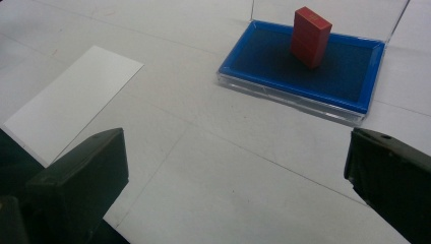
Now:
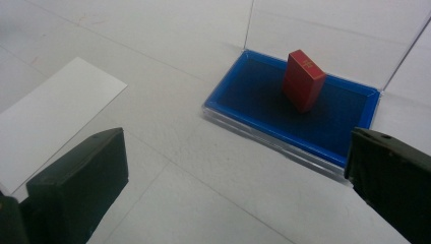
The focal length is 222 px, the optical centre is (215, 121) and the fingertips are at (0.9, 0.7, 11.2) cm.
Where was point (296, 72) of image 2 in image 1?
[303, 27]
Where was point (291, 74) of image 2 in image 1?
[298, 32]
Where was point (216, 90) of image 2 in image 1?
[228, 58]
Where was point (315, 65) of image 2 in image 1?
[321, 17]
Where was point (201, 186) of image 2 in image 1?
[222, 142]
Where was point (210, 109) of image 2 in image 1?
[224, 74]
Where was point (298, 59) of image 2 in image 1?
[304, 14]
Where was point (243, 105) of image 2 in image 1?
[255, 67]
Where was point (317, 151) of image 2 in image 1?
[328, 99]
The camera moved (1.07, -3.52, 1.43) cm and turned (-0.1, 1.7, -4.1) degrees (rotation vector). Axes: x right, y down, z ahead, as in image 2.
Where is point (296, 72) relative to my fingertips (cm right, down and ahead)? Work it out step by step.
Same point in image 1: (303, 27)
Lens distortion: small
Without the rotation = (303, 27) rotated by (0.1, -1.7, 4.1) degrees = (302, 34)
Shift in y = 34 - 72 = -38 px
Pixels from centre = 34 - 121 = -87 px
Depth = (focal length · move down - pixels from centre · move ahead) / shift = (222 · (-3.52) - (-87) · 1.43) / (-38) = (-781.44 - (-124.41)) / (-38) = -657.03 / (-38) = 17.3 cm
Right of the camera = (x - centre x) · depth / focal length = (296 - 215) · 17.3 / 222 = 6.3 cm
Down from the camera = (y - centre y) · depth / focal length = (72 - 121) · 17.3 / 222 = -3.8 cm
From the fingertips = (right, down, depth) - fingertips = (6.3, -3.8, 17.3) - (0.9, 0.7, 11.2) = (5.4, -4.5, 6.1) cm
Between the fingers? no
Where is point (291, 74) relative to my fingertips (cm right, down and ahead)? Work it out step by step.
Same point in image 1: (298, 32)
Lens distortion: small
Without the rotation = (298, 32) rotated by (0.1, -1.7, 4.1) degrees = (297, 38)
Shift in y = 38 - 74 = -36 px
Pixels from centre = 38 - 121 = -83 px
Depth = (focal length · move down - pixels from centre · move ahead) / shift = (222 · (-3.52) - (-83) · 1.43) / (-36) = (-781.44 - (-118.69)) / (-36) = -662.75 / (-36) = 18.4 cm
Right of the camera = (x - centre x) · depth / focal length = (291 - 215) · 18.4 / 222 = 6.3 cm
Down from the camera = (y - centre y) · depth / focal length = (74 - 121) · 18.4 / 222 = -3.9 cm
From the fingertips = (right, down, depth) - fingertips = (6.3, -3.9, 18.4) - (0.9, 0.7, 11.2) = (5.4, -4.6, 7.2) cm
Between the fingers? no
